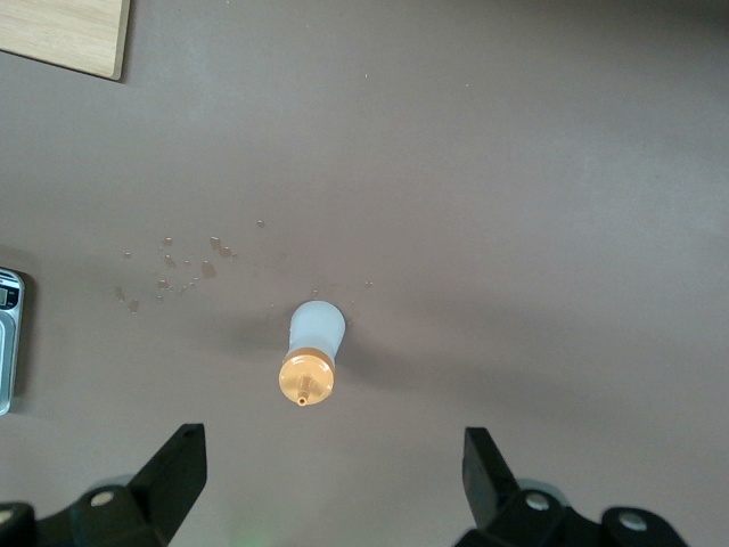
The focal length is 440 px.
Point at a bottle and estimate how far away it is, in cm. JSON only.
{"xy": [317, 321], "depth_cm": 52.3}
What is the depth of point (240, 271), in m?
0.567
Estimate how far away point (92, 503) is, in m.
0.103
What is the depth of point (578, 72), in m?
0.517
